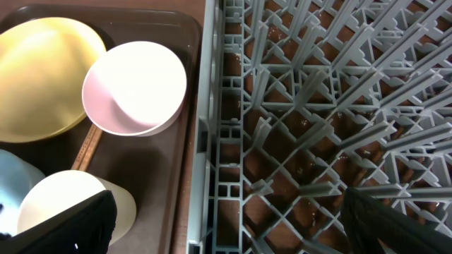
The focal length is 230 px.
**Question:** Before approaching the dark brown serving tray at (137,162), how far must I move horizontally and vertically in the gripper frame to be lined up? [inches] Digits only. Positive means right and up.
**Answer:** [-4.1, -3.3]

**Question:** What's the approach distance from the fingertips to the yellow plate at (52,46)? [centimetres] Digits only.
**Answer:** 27.3

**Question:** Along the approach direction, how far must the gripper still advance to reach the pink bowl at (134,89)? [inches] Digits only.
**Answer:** 8.6

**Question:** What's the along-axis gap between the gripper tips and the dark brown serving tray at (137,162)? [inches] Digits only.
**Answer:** 6.3

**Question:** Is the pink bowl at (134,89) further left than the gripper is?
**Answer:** yes

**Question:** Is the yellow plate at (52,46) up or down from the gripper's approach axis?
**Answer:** up

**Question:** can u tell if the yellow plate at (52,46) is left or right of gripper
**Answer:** left

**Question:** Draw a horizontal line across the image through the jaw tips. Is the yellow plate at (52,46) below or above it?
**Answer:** above

